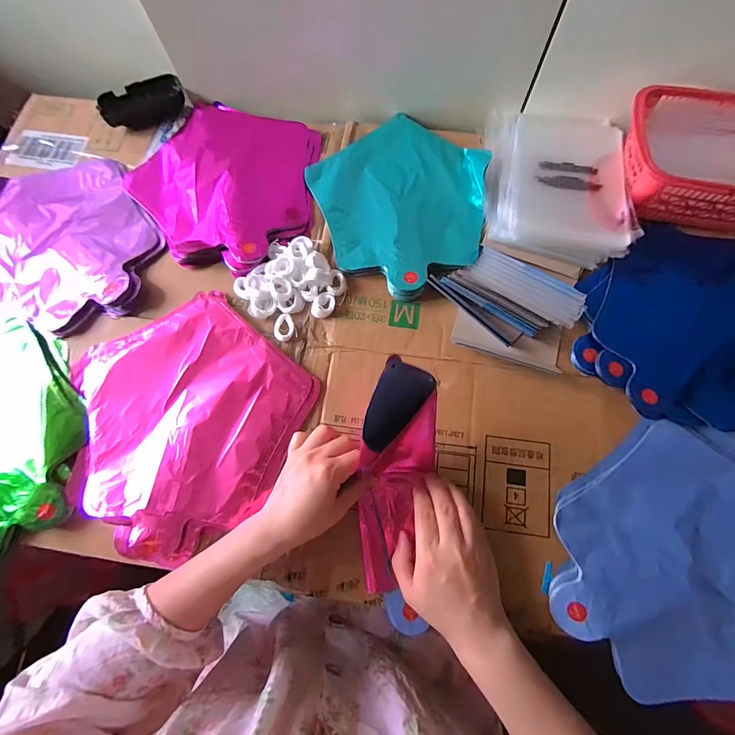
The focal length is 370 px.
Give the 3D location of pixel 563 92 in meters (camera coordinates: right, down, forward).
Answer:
(0.327, -0.459, 0.623)

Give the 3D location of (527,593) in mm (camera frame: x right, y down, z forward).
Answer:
(152, 214, 354)

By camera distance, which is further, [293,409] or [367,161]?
[367,161]

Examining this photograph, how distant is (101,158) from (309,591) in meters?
0.601

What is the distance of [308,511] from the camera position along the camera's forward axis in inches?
12.63

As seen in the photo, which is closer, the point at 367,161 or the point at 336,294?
the point at 336,294

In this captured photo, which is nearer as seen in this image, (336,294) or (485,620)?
(485,620)

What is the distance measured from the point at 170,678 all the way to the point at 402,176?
589mm

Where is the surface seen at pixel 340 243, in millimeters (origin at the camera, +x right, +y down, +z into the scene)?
(-32, -149, 447)

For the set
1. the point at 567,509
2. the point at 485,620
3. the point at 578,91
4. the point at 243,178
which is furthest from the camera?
the point at 578,91

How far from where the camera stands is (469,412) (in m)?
0.395

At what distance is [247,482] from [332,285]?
23.3 centimetres

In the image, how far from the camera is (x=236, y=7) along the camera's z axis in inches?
17.70

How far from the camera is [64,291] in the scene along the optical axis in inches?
17.13

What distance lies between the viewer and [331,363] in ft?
1.356

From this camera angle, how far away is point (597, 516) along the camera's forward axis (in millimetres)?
356

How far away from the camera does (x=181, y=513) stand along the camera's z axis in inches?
14.07

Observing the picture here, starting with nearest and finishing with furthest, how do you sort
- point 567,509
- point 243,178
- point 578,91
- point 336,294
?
point 567,509 < point 336,294 < point 243,178 < point 578,91

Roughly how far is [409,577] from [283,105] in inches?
24.37

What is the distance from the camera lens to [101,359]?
1.368ft

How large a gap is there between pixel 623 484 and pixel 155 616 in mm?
431

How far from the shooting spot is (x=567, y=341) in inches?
16.11

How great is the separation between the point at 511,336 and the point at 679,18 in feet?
1.776
